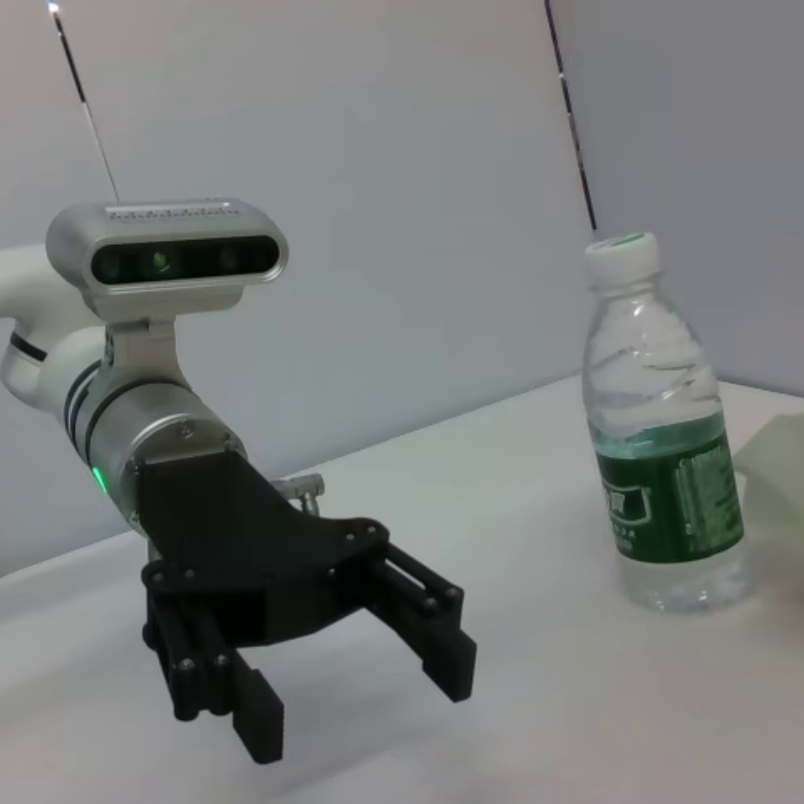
Please tell me how long the bottle @ 654,406 is. I need it in cm. Answer in JSON. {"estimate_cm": 17.7}
depth of the bottle @ 654,406
I need it in cm. Answer in JSON. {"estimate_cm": 46.0}
